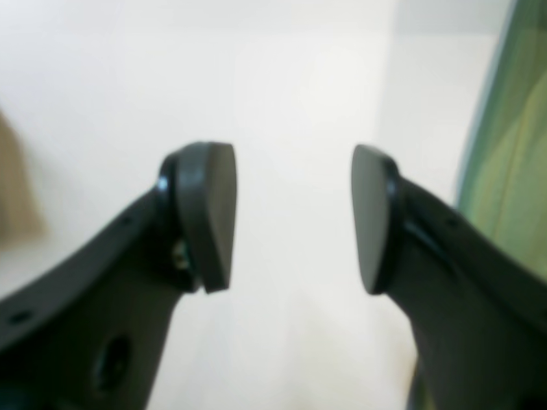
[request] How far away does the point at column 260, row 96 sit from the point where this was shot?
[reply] 236 millimetres
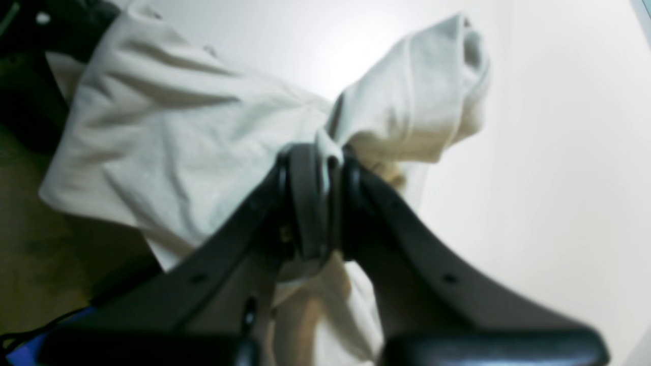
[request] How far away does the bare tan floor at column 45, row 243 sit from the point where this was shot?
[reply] 819 millimetres
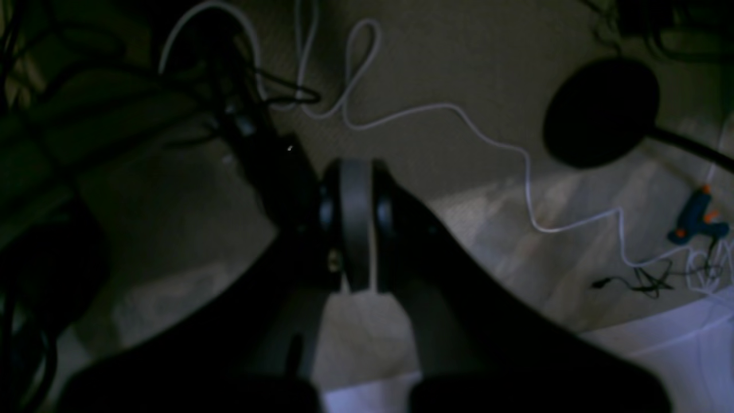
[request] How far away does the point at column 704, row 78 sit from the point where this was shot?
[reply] 627 millimetres
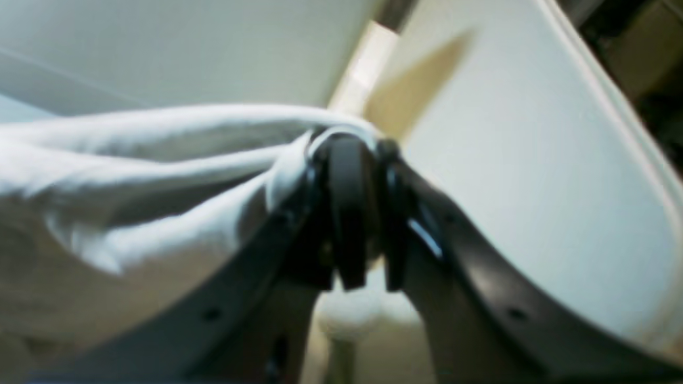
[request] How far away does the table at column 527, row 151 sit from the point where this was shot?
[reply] 308 millimetres
